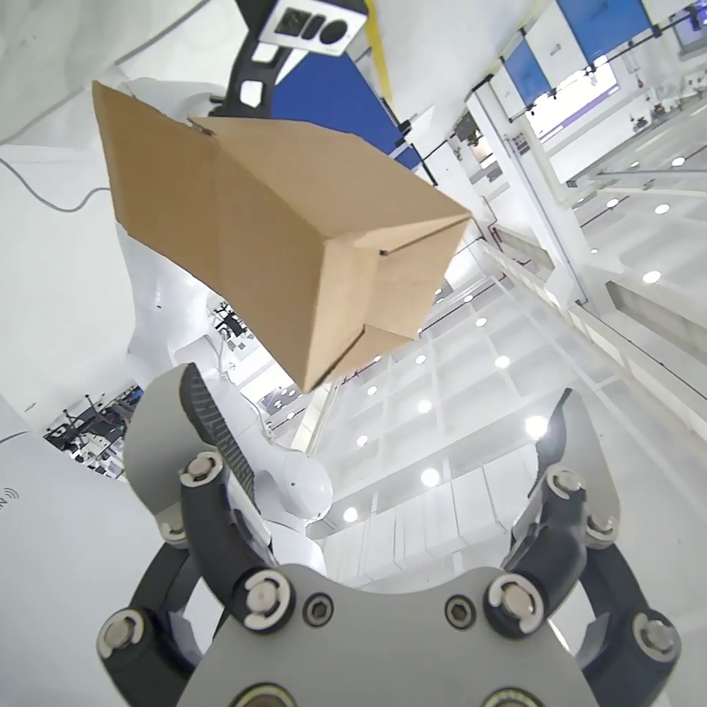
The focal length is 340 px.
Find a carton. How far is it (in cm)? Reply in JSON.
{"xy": [266, 237], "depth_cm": 12.5}
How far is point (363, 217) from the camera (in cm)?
11.8
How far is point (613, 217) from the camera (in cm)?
660.8
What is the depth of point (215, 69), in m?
0.36
